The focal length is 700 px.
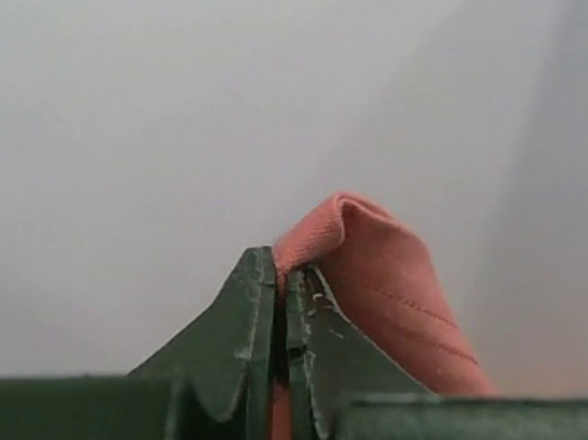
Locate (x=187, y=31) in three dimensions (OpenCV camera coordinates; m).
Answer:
(-0.118, -0.210, 0.770)

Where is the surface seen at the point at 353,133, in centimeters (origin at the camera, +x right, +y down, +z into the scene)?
(7.5, -10.9, 88.2)

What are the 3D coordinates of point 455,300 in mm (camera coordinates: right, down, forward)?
(230, 114, 1006)

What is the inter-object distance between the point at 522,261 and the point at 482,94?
0.263 metres

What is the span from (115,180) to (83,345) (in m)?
0.193

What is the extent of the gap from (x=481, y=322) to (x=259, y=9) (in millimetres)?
555

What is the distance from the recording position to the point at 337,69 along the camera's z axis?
852 mm

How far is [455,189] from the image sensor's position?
96.4 centimetres

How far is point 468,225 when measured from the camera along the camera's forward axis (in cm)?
98.6

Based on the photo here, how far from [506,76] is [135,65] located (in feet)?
1.654

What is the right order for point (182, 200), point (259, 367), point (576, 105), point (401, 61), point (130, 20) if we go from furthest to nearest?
point (576, 105)
point (401, 61)
point (182, 200)
point (130, 20)
point (259, 367)

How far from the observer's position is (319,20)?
82.7 centimetres

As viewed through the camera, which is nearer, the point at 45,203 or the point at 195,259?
the point at 45,203

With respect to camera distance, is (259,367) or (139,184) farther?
(139,184)

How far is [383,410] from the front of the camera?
0.035 m

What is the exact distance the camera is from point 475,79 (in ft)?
3.064

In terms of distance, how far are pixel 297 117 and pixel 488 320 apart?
0.436 metres

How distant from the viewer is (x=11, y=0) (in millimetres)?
696

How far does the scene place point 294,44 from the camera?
822mm

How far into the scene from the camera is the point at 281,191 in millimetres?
860

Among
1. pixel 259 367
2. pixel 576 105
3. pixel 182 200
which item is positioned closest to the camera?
pixel 259 367

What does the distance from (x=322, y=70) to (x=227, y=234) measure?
0.229 metres

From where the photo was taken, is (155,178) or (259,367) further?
(155,178)
